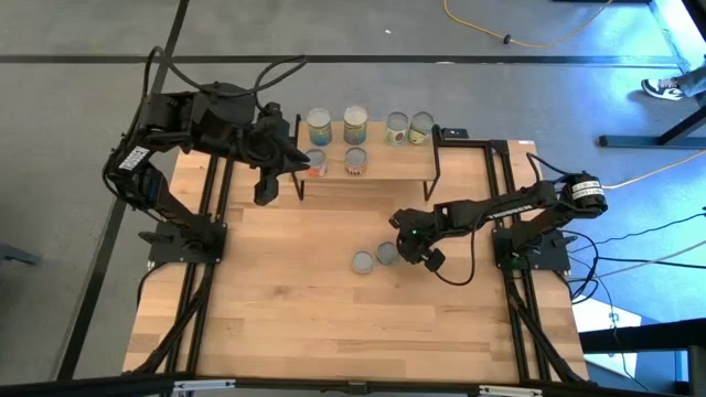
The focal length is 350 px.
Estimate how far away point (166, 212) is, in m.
0.772
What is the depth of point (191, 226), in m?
0.867
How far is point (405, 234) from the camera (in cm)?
93.6
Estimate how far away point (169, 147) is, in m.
0.508
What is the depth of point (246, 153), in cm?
56.2
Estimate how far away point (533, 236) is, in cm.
87.9
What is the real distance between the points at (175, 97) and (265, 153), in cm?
15.0
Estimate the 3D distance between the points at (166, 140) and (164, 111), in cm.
4.0
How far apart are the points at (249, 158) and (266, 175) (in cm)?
4.2
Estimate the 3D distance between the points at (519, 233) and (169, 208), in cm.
83.8
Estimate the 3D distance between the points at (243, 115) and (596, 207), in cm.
65.9
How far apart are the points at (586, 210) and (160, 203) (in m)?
0.836
